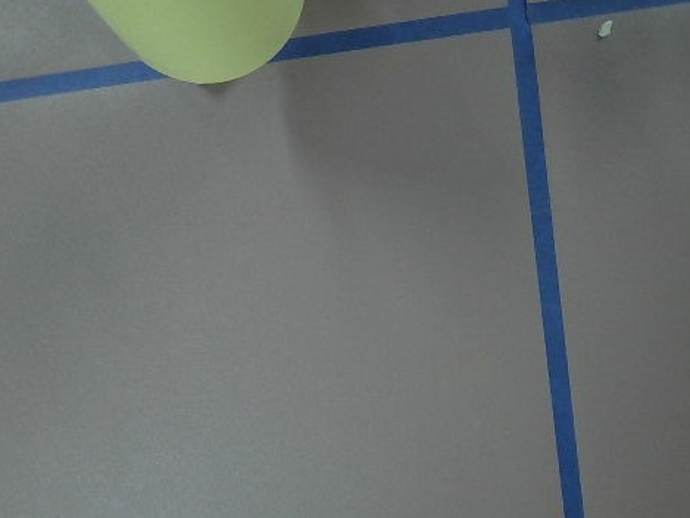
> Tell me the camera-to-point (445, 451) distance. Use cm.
34.3 cm.
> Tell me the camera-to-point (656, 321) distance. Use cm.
32.9 cm.
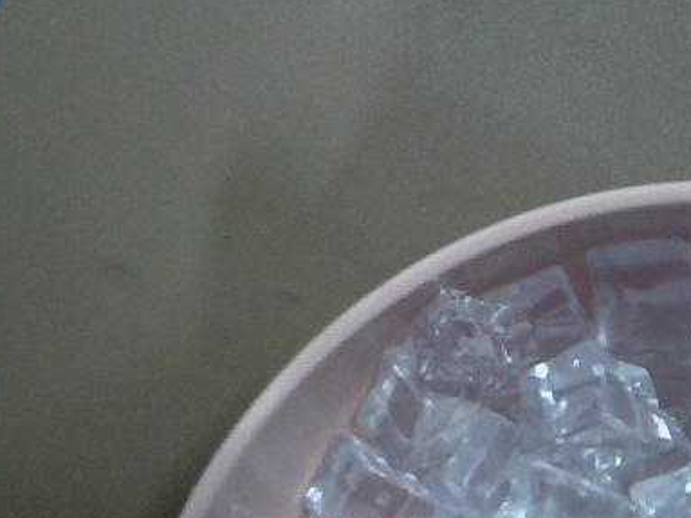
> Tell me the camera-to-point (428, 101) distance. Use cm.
23.3 cm.
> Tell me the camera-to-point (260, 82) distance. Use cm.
23.5 cm.
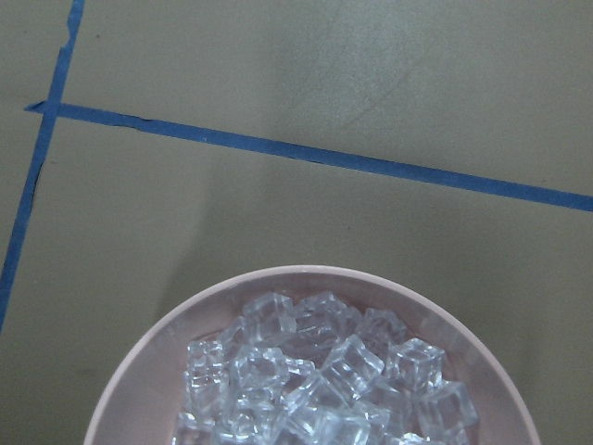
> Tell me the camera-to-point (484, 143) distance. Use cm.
29.3 cm.
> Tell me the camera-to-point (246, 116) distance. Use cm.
30.0 cm.
